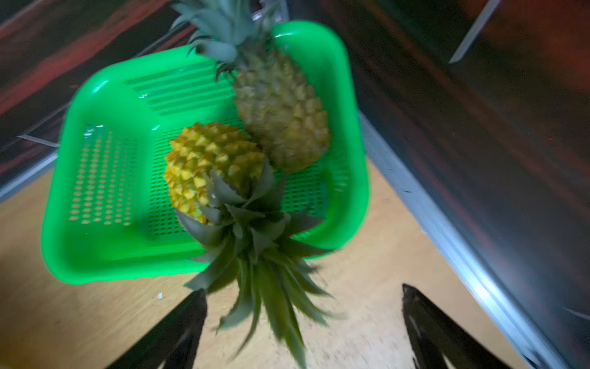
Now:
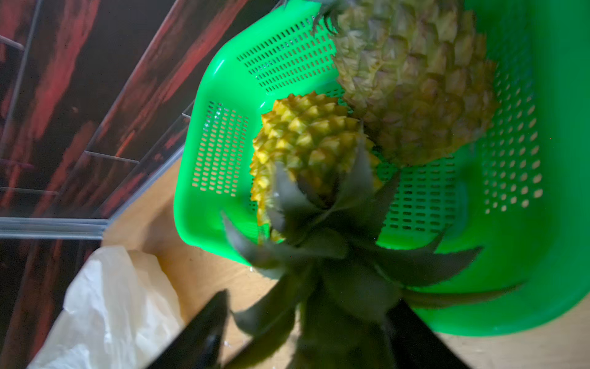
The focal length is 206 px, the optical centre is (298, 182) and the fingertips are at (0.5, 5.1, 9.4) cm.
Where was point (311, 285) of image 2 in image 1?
[245, 242]
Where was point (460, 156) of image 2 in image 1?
[320, 164]
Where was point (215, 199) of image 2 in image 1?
[103, 231]
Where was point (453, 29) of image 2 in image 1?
[304, 94]
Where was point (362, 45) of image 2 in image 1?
[254, 95]
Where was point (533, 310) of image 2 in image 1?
[349, 228]
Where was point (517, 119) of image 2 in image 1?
[339, 142]
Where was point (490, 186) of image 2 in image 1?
[335, 179]
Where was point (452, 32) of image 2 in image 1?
[303, 96]
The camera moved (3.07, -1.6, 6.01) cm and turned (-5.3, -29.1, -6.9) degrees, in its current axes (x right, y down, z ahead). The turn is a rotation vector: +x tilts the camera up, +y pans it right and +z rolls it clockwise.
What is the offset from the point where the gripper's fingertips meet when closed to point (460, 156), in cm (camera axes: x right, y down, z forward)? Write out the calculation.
Match in image 1: (320, 164)
Lens distortion: small, but non-square pixels can throw off triangulation
Depth by eye ≈ 18.7 cm
Right of the camera = (x - centre x) · depth / focal length = (460 - 298) · 18.7 / 206 = 14.7 cm
Down from the camera = (y - centre y) · depth / focal length = (156 - 182) · 18.7 / 206 = -2.4 cm
Offset = (right, down, depth) - fingertips = (14.7, -2.4, 18.7) - (0.5, 5.1, 9.4) = (14.2, -7.5, 9.3) cm
If I closed now, would that point be between the fingertips? no
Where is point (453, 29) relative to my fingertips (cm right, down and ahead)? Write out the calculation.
Match in image 1: (304, 94)
Lens distortion: small
With the camera's turn undone = (304, 94) rotated by (5.3, 29.1, 6.9) degrees = (440, 60)
Shift in y = 60 - 29 = 31 px
Pixels from centre = 60 - 182 = -122 px
Depth = (focal length · move down - pixels from centre · move ahead) / shift = (206 · (-1.6) - (-122) · 6.01) / 31 = (-329.6 - (-733.22)) / 31 = 403.62 / 31 = 13.0 cm
Right of the camera ≈ 9.8 cm
Down from the camera ≈ -9.1 cm
Offset = (right, down, depth) - fingertips = (9.8, -9.1, 13.0) - (0.5, 5.1, 9.4) = (9.3, -14.2, 3.6) cm
If I closed now, would that point be between the fingertips? no
